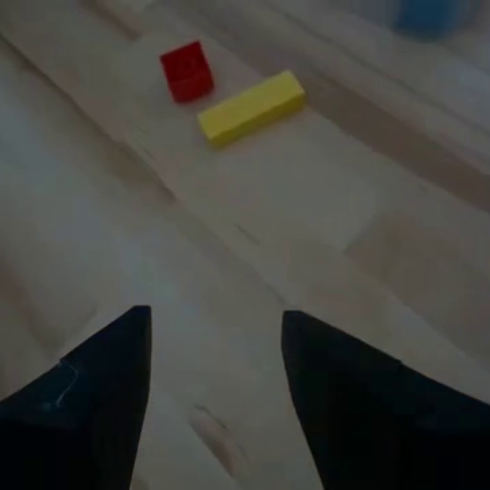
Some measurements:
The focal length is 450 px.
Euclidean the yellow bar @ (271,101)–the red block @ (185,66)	7 cm
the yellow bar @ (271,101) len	7 cm
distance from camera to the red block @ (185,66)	32 cm
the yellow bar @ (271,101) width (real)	3 cm
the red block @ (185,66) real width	3 cm
